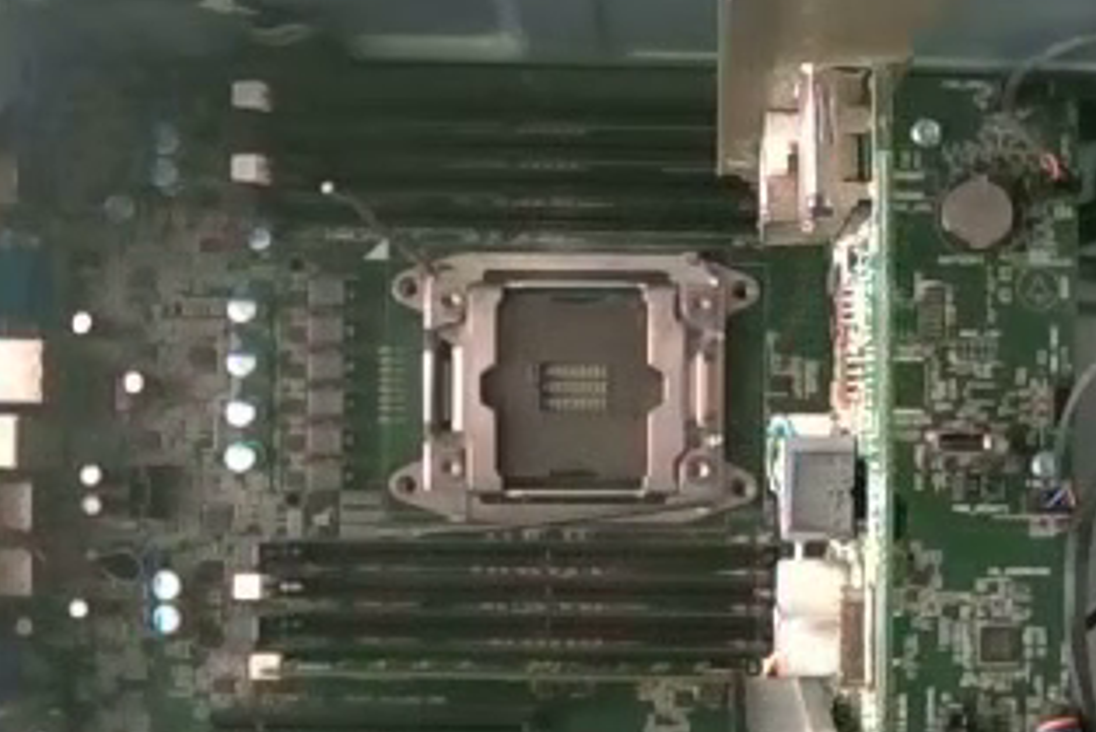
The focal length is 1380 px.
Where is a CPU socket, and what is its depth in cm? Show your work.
Pixel: (572, 362)
Edges: (425, 388), (723, 388)
Span in the image = 723 - 425 = 298 px
True span ≈ 8.3 cm
Depth = focal length · true span / span in the image = 1380 · 8.3 / 298 = 38.4 cm
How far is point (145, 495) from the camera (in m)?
0.39
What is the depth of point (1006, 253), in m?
0.40
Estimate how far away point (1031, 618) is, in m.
0.40
